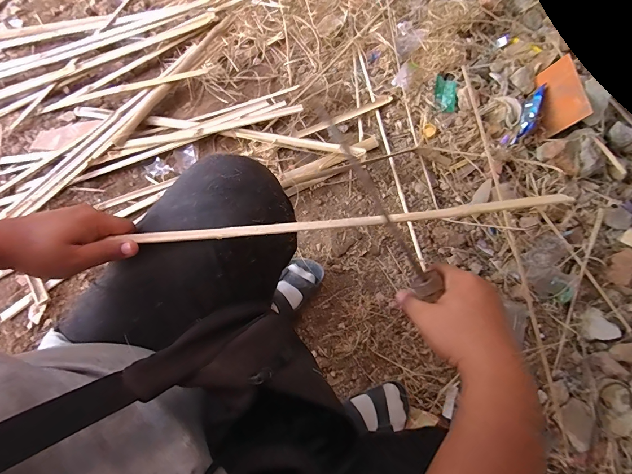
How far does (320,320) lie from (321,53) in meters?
0.828

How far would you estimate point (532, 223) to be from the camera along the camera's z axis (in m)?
0.822

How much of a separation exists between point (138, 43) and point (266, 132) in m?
0.558

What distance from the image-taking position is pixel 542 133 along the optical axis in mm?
863

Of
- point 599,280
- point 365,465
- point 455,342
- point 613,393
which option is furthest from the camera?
point 599,280

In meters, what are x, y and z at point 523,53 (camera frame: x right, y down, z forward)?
(0.620, -0.548, 0.979)

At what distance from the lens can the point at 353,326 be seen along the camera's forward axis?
761 millimetres

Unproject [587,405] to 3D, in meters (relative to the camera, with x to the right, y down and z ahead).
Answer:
(0.568, 0.352, 0.684)

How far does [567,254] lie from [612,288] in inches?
4.52

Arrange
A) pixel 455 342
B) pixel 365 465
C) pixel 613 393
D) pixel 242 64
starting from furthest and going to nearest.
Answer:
pixel 242 64, pixel 613 393, pixel 365 465, pixel 455 342

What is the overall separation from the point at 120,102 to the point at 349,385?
3.453 ft

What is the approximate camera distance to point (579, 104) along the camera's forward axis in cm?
81.2

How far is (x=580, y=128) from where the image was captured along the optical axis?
85.6 cm

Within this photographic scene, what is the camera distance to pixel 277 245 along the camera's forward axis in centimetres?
41.3

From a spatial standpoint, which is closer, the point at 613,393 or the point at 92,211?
the point at 92,211

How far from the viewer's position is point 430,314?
0.313 metres

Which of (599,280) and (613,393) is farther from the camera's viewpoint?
(599,280)

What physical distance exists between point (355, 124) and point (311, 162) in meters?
0.198

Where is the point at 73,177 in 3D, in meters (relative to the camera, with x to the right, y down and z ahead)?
(-0.657, -0.161, 0.885)

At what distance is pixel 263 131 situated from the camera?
0.944m

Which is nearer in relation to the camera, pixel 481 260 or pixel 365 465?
pixel 365 465

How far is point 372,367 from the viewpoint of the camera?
73.2cm

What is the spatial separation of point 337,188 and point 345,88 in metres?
0.340
